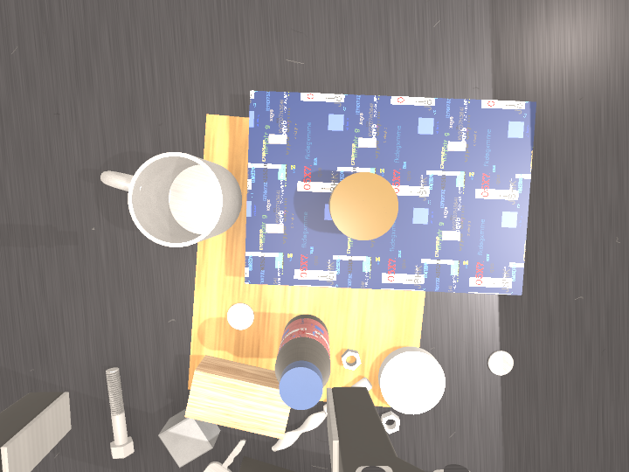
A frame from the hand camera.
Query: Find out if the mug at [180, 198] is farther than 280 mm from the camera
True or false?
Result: true
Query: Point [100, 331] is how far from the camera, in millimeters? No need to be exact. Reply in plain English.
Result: The camera is separated from point [100, 331] by 449 mm.
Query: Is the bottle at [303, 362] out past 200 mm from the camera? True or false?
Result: true
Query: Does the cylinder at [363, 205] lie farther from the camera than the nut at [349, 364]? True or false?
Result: false
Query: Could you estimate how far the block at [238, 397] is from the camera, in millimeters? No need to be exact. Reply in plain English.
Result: The block at [238, 397] is at a depth of 411 mm.
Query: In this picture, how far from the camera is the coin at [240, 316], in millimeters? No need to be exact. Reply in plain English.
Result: Measured from the camera, the coin at [240, 316] is 445 mm away.
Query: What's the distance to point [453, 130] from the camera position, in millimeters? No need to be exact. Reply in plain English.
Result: Point [453, 130] lies at roughly 399 mm from the camera.
